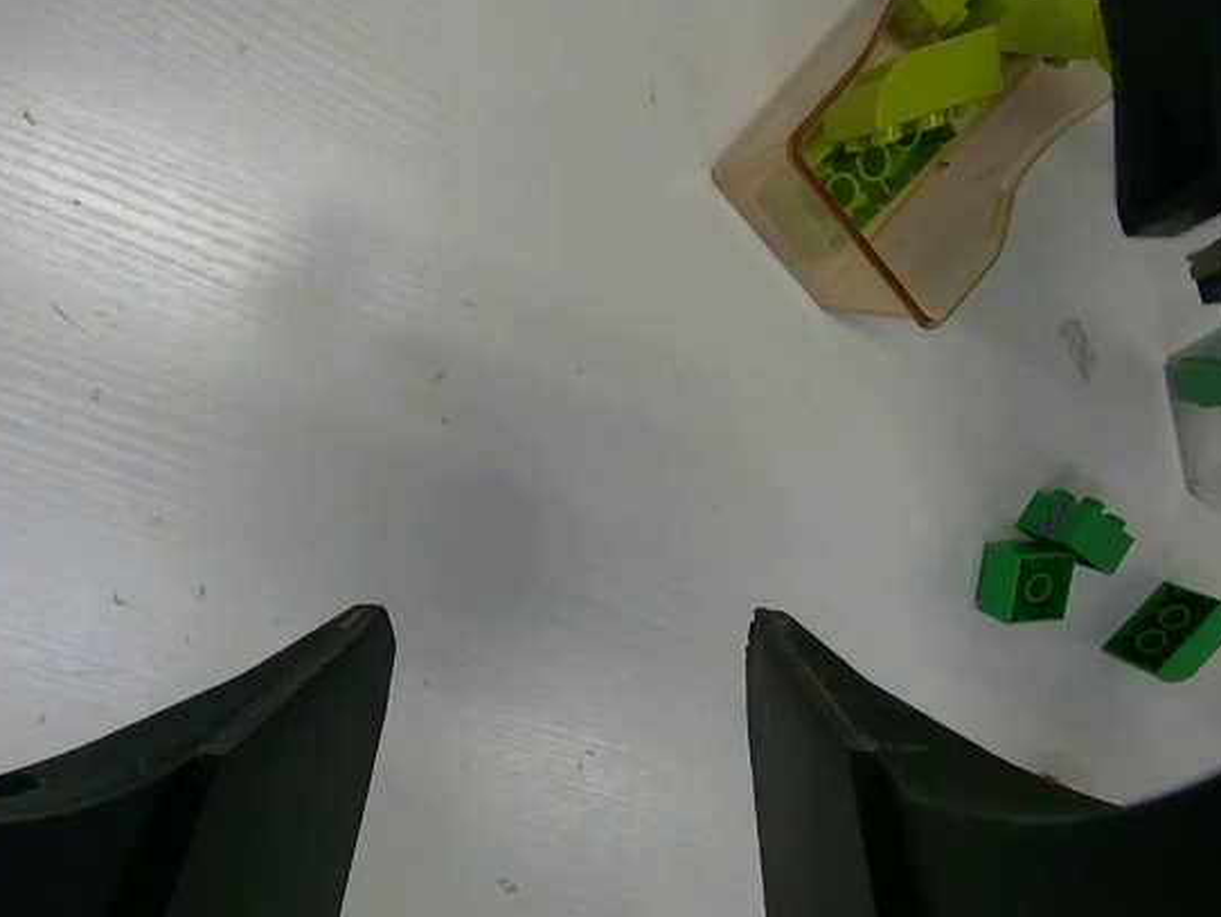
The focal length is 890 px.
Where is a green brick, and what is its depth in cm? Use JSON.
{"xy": [1183, 625], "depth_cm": 41.4}
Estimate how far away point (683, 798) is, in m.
0.383
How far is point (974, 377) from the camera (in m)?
0.372
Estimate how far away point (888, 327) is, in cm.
35.5
